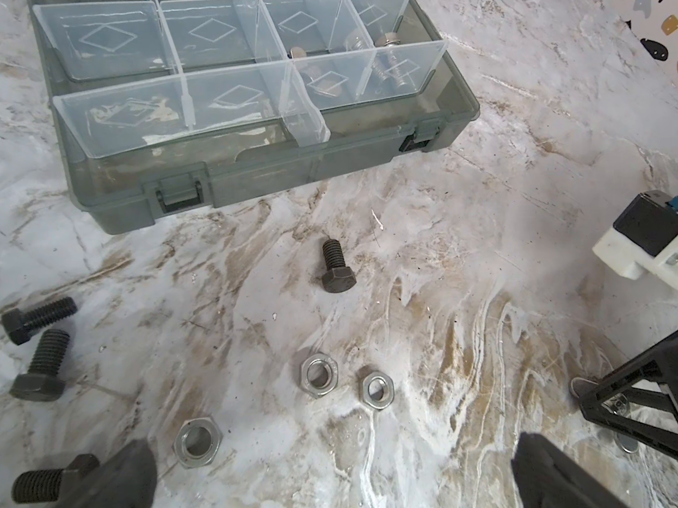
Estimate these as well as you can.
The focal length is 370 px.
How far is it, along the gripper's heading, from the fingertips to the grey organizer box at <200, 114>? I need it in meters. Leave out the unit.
0.217
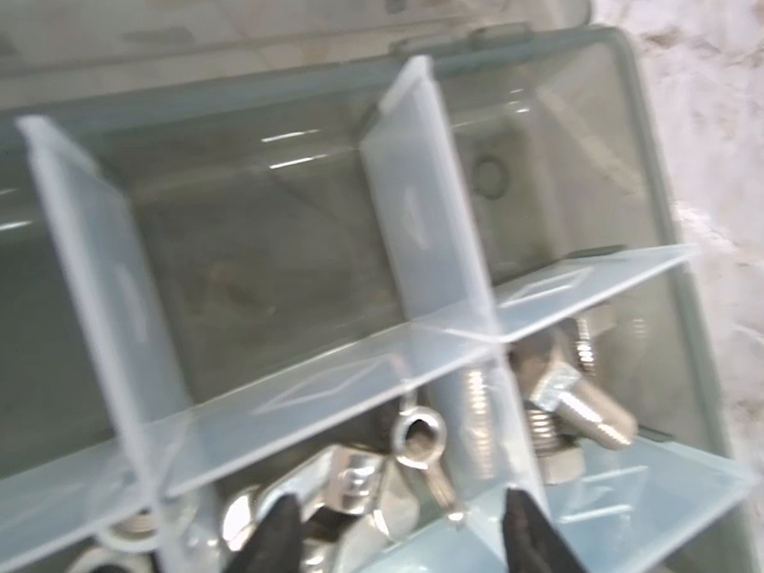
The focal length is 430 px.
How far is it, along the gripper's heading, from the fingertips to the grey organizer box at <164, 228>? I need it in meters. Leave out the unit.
0.052
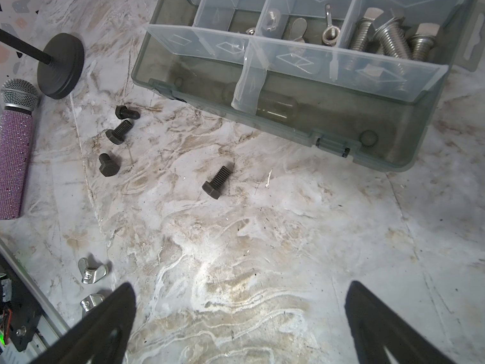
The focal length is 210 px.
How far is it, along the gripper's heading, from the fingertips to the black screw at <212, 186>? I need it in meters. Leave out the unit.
0.144
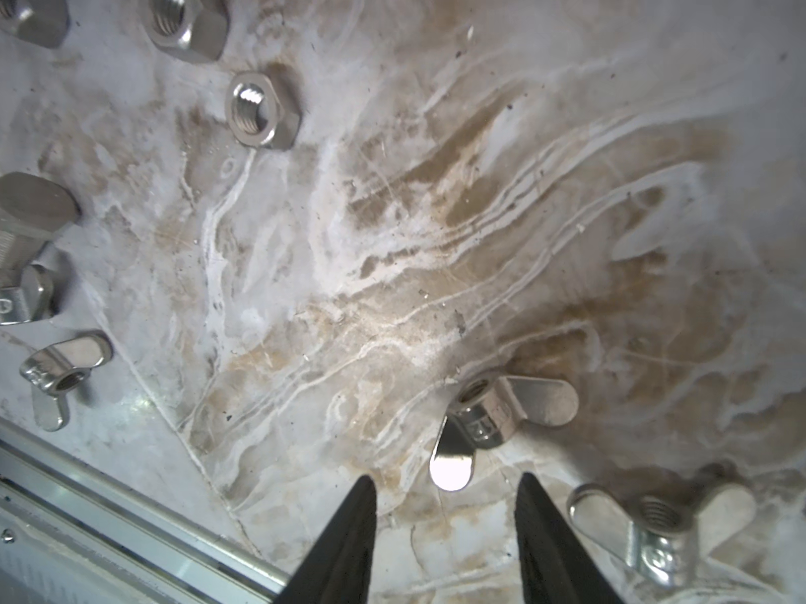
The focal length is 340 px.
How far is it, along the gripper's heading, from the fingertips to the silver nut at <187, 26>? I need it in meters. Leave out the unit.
0.069
